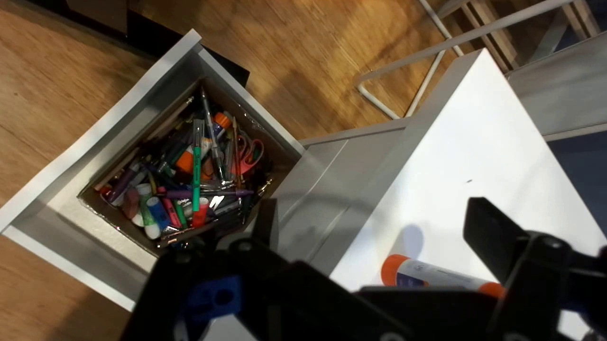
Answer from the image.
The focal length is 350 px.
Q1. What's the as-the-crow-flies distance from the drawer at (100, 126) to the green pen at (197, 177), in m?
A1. 0.134 metres

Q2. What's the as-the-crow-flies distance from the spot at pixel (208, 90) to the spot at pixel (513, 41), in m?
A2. 1.468 metres

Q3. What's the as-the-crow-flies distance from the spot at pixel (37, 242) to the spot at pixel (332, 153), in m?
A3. 0.356 metres

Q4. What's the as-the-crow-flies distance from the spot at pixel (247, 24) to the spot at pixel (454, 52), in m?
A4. 0.821 metres

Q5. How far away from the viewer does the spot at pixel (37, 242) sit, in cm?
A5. 39.5 centimetres

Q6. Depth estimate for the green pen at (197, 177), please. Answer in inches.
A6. 19.4 inches

